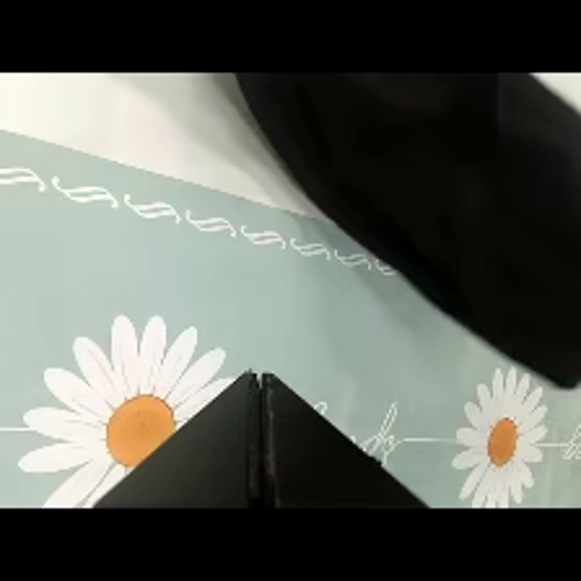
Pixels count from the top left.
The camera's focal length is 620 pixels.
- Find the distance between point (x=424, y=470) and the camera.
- 442 mm
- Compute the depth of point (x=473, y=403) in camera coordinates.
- 468 mm
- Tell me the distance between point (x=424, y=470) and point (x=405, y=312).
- 116 mm
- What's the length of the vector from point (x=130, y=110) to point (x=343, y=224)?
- 146 mm
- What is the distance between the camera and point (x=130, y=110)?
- 305 mm
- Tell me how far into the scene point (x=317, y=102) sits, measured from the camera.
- 344 mm
